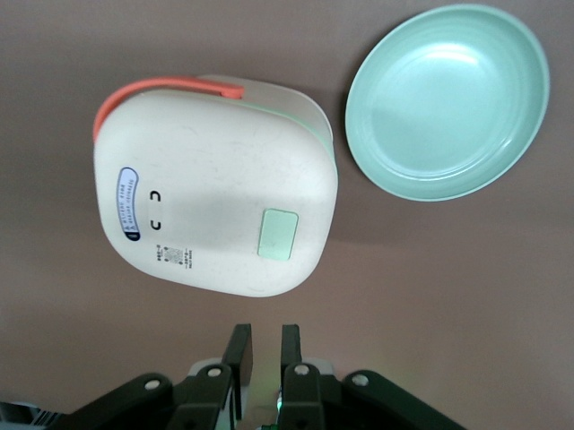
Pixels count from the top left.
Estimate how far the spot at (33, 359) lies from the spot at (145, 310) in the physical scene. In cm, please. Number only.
31.5
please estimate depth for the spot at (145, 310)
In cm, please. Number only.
58.3
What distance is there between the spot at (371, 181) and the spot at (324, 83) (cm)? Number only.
13.1
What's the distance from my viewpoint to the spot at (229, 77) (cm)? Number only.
36.7
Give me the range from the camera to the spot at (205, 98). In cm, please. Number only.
24.7
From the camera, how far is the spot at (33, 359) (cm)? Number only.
68.5
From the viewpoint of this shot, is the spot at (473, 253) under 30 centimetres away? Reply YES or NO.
NO.
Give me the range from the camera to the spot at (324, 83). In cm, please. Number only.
37.9
